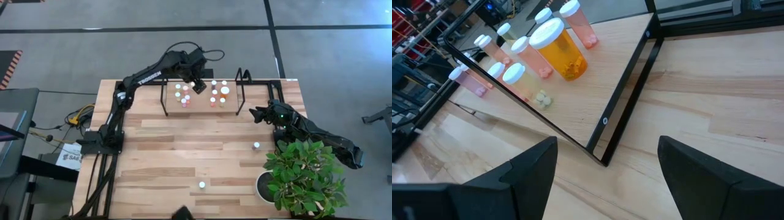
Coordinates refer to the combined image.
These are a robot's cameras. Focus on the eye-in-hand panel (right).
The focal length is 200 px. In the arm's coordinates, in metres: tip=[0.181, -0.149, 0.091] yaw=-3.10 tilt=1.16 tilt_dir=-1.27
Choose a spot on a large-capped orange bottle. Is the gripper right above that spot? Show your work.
Large-capped orange bottle: at (559, 45)
Going straight down, the gripper lands at: (660, 199)
Error right in the picture: about -0.040 m
Error up in the picture: about 0.126 m
Picture right, in the arm's axes = (cos(yaw), sin(yaw)) = (cos(-3.10), sin(-3.10)) = (-0.999, -0.042)
Picture up, in the arm's axes = (-sin(yaw), cos(yaw)) = (0.042, -0.999)
Move = error right * picture right + error up * picture up = -0.040 * (-0.999, -0.042) + 0.126 * (0.042, -0.999) = (0.045, -0.124) m
Goal = tip + move = (0.181, -0.149) + (0.045, -0.124) = (0.226, -0.273) m
Length of the move = sqrt(0.045^2 + (-0.124)^2) = 0.132 m
Lined up (within 0.02 m)? 0.132 >= 0.02, so no
